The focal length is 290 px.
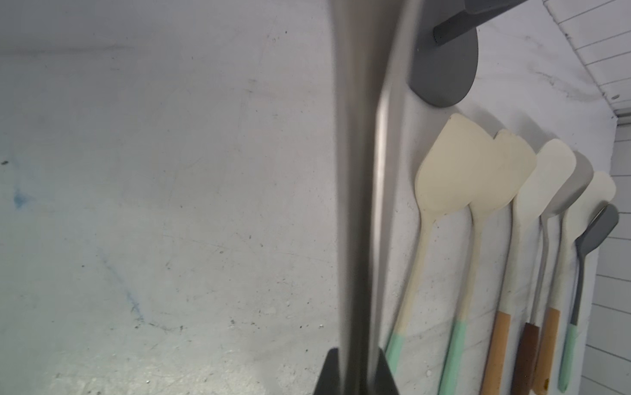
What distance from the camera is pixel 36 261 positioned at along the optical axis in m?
0.169

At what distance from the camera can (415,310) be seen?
0.301 meters

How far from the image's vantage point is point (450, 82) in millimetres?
305

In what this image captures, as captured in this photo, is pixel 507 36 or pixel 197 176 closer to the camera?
pixel 197 176

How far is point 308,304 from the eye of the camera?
9.57 inches

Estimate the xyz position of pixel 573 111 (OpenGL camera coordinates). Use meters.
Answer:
(0.455, 0.142, -0.464)

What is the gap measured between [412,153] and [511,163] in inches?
5.04

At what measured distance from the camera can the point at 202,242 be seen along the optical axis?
205mm

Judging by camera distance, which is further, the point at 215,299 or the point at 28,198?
the point at 215,299

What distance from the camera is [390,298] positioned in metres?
0.285

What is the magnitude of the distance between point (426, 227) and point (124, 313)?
0.860ft

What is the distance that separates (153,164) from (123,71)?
0.169ft

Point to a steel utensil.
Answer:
(364, 115)

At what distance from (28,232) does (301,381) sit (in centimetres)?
20.2

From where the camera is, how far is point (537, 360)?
0.416 m

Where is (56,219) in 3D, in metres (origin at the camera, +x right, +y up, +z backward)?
(-0.138, -0.011, -0.172)

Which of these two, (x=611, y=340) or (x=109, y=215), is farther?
(x=611, y=340)

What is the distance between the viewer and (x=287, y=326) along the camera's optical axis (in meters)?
0.236
